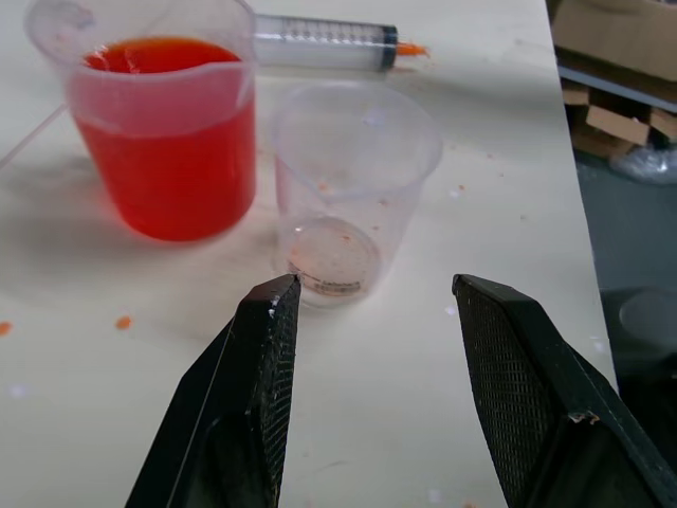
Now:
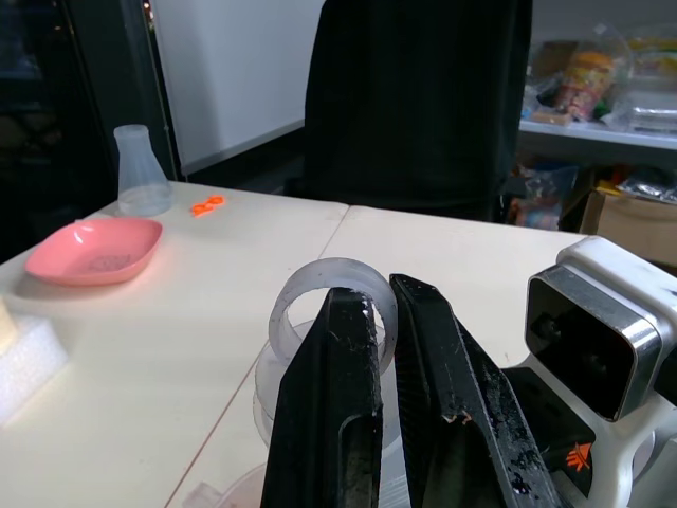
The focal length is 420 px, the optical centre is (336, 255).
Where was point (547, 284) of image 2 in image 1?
moved
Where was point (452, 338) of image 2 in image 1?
on the gripper
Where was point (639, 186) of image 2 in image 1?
out of view
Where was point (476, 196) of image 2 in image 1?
out of view
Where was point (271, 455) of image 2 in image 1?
on the gripper
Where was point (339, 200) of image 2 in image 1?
out of view
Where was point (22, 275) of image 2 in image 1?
out of view
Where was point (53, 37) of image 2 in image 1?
out of view
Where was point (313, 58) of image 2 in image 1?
out of view
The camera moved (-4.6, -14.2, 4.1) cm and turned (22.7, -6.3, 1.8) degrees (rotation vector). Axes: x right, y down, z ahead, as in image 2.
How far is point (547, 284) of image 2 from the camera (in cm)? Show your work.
In image 1: it moved, so can't triangulate
Estimated depth ≈ 13.2 cm
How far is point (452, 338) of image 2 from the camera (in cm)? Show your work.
In image 1: it moves with the camera, so can't triangulate
Estimated depth ≈ 7.3 cm
